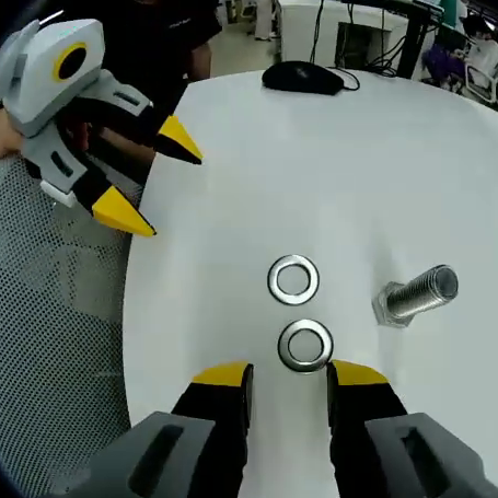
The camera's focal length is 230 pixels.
**Using the usual image convention with the origin at the top-left corner, which has a smaller row index: the black computer mouse or the washer at pixel (296, 327)?**
The black computer mouse.

**Would the washer at pixel (296, 327) need a longer hook than the black computer mouse to pull it in to the camera?**
No.

**Subtracting the camera distance of the washer at pixel (296, 327) from that of the black computer mouse, is the result positive or negative?**
Positive.

